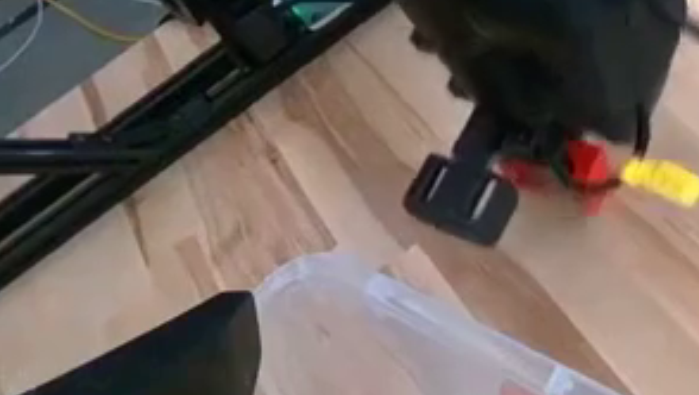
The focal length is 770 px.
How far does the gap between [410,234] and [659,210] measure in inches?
6.35

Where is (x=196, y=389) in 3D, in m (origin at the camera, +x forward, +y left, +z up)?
(0.091, 0.017, -0.022)

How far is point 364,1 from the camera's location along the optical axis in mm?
646

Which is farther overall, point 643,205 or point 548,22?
point 643,205

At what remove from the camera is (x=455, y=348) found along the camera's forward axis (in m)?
0.29

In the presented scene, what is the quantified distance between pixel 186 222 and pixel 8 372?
0.17 metres

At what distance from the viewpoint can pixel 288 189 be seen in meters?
0.58

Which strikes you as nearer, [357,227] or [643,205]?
[643,205]

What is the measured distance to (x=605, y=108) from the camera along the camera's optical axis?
12.16 inches

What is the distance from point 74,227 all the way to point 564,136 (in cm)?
43.2

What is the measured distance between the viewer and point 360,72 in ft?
2.04

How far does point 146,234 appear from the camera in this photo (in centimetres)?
62.9

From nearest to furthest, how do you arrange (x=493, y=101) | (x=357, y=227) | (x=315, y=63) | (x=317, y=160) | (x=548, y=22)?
(x=548, y=22) → (x=493, y=101) → (x=357, y=227) → (x=317, y=160) → (x=315, y=63)

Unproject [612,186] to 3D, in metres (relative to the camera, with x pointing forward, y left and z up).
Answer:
(0.440, -0.155, 0.006)

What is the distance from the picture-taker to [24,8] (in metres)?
2.92

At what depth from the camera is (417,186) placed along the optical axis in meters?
0.39

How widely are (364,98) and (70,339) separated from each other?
0.918 ft

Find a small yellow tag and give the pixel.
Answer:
(662, 186)
